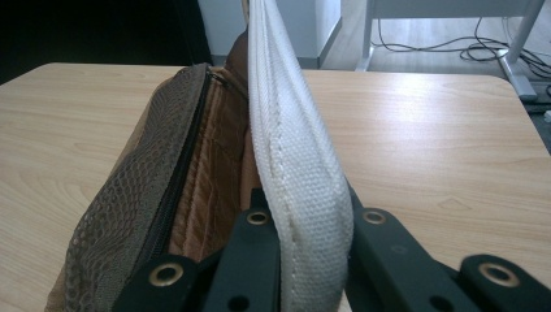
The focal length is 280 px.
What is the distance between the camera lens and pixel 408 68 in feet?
5.212

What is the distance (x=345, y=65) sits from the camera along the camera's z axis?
1.710 meters

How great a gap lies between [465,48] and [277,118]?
2.081m

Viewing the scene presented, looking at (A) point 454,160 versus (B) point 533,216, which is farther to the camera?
(A) point 454,160

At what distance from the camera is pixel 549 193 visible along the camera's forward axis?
8.21 inches

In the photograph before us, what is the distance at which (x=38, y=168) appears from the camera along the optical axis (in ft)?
1.030

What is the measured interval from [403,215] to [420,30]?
7.091 ft

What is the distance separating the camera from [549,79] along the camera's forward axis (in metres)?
1.436

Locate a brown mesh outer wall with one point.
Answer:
[139,189]

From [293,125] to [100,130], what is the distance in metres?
0.357

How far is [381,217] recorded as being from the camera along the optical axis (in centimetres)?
7.5

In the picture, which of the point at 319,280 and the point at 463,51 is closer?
the point at 319,280

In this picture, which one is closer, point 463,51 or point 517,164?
point 517,164

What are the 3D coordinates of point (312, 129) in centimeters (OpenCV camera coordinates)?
(1.1, -0.8, 8.2)

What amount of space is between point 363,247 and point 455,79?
0.354 meters

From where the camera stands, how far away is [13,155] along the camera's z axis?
34.0 centimetres

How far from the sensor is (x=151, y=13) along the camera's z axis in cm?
128.6

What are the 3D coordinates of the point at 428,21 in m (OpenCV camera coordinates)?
(1.116, -0.977, 2.041)
